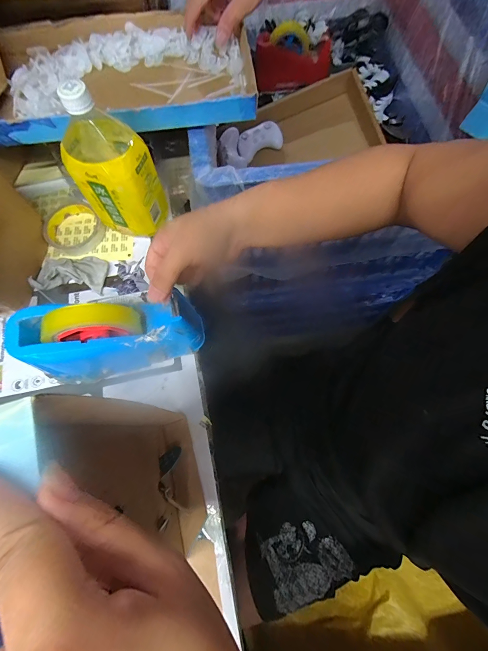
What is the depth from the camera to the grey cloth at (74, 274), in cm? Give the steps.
Edge pixels: (29, 280), (104, 284)
Physical size across the line of sight ≈ 11.2 cm
Size in pixels = √((104 - 29)² + (284 - 280)²) = 75 px
Focal length ≈ 290 px
Depth = focal length × physical size / size in pixels = 290 × 11.2 / 75 = 43.3 cm
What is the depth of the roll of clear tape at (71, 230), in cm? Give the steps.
Edge pixels: (44, 229), (106, 229)
Physical size across the line of sight ≈ 9.9 cm
Size in pixels = 106 - 44 = 62 px
Depth = focal length × physical size / size in pixels = 290 × 9.9 / 62 = 46.3 cm
